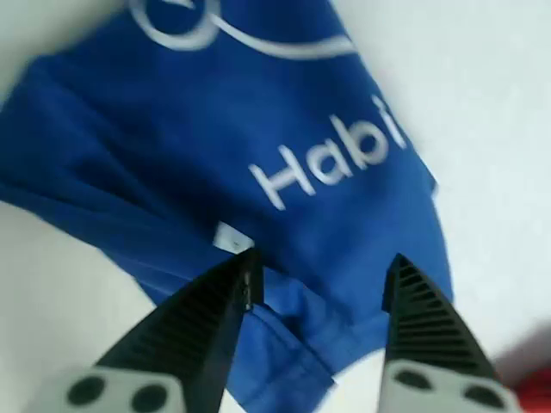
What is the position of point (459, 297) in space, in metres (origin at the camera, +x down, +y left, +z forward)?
(0.045, -0.088, 0.195)

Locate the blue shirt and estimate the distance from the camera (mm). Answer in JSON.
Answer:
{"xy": [129, 129], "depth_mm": 154}

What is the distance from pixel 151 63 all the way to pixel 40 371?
0.17m

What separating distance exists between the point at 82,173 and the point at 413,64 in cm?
13.9

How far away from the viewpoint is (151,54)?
14.8 cm

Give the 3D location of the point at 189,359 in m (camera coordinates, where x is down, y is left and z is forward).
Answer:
(0.033, 0.020, 0.084)

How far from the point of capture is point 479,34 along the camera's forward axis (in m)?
0.15

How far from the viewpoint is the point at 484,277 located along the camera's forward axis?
192mm

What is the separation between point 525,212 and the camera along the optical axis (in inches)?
7.17

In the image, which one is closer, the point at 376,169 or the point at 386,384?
the point at 386,384

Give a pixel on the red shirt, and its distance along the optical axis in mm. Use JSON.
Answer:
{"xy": [537, 391], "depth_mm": 198}

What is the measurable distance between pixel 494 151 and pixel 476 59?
0.04 meters

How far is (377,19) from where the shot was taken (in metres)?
0.15

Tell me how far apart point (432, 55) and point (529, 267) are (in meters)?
0.12

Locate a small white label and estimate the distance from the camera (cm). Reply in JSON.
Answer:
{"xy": [230, 237], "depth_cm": 16.7}

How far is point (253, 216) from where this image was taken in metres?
0.17

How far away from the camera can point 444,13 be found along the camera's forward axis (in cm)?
15.2

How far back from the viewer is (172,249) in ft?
0.52

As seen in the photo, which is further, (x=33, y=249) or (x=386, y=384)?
(x=33, y=249)

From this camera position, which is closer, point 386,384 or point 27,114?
point 386,384
